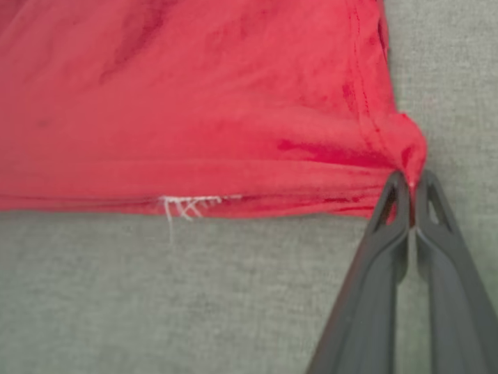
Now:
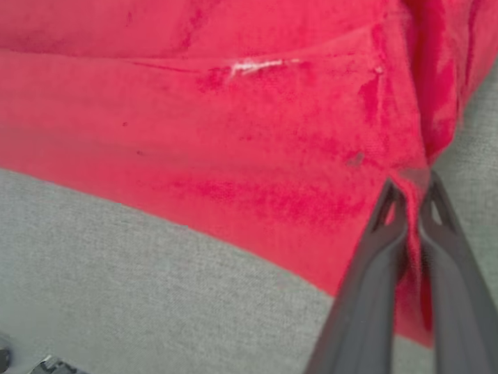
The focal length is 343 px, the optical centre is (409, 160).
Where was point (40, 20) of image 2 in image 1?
out of view
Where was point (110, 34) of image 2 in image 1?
out of view
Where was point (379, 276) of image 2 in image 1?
on the gripper
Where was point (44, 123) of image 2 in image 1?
out of view
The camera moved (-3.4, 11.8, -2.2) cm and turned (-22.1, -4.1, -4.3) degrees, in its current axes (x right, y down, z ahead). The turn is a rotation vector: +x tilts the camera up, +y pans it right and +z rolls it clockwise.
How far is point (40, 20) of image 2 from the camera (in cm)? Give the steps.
Match in image 1: out of view, so can't triangulate
Depth ≈ 17.2 cm
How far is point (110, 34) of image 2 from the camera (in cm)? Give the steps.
Match in image 1: out of view, so can't triangulate
Depth ≈ 16.3 cm
